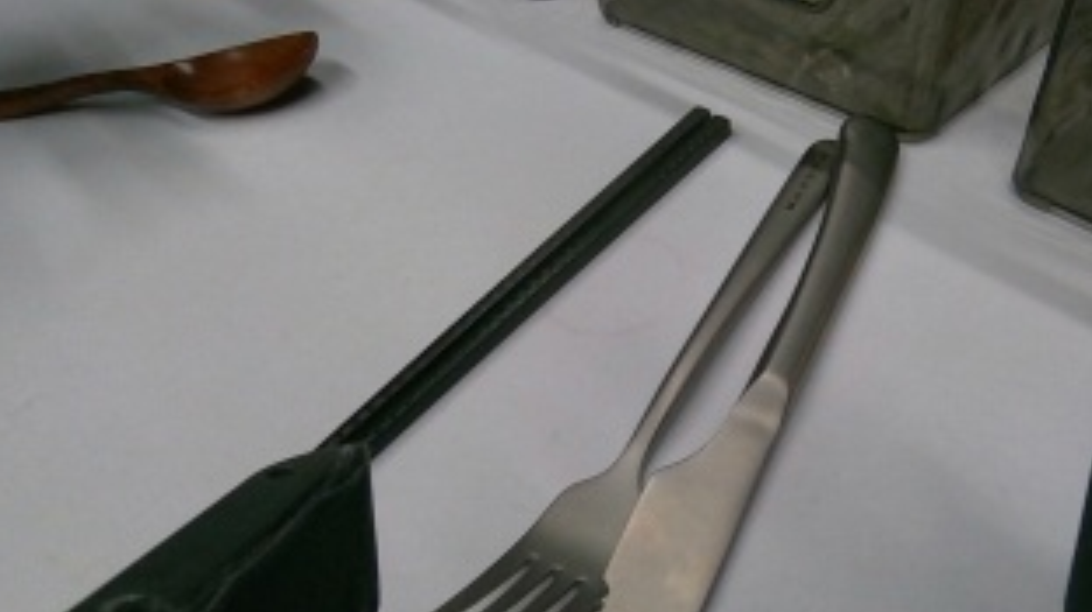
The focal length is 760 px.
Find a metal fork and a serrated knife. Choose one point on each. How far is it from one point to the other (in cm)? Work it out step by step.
Metal fork: pixel (544, 582), depth ≈ 15.4 cm
Serrated knife: pixel (698, 494), depth ≈ 16.2 cm
Gap across the image ≈ 3.6 cm
Depth gap = 16.2 - 15.4 = 0.8 cm
Total distance = √(gap across the image² + depth gap²) = √(3.6² + 0.8²) = 3.7 cm
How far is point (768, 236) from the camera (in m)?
0.206
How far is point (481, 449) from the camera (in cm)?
17.8
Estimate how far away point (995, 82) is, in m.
0.235
